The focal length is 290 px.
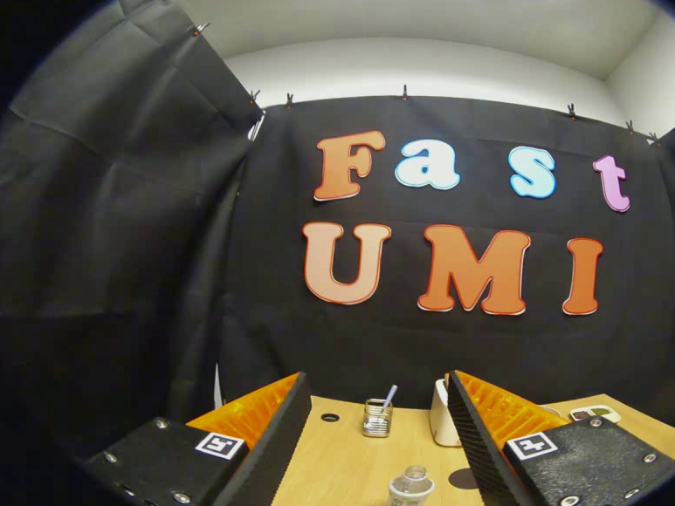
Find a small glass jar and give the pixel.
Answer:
[376, 418]

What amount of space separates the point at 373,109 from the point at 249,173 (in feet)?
2.023

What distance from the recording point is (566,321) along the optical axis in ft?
2.266

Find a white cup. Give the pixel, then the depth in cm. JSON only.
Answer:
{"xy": [440, 417], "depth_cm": 53.4}

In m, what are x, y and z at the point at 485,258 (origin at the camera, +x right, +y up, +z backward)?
(0.456, -0.019, -0.800)

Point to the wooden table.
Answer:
(340,475)

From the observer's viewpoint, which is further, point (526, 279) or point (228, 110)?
point (228, 110)

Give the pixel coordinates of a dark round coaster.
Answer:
(463, 479)

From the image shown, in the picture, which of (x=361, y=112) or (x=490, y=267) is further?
(x=361, y=112)

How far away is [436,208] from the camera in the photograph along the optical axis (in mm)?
889

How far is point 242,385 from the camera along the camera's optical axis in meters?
0.950

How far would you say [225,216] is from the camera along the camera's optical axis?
42.04 inches

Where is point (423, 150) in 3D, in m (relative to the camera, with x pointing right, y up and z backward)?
(0.307, 0.440, -0.961)

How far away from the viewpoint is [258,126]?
1.238 metres

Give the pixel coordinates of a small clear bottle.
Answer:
[409,499]

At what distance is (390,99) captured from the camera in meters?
1.082

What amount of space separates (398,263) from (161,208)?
77.0 cm

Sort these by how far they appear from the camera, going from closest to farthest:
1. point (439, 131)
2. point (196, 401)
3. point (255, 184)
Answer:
1. point (196, 401)
2. point (439, 131)
3. point (255, 184)

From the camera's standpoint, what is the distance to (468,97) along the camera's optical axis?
1.064m

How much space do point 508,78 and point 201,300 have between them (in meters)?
1.881

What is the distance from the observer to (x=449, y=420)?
50.3 cm

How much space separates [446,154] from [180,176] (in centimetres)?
92.8
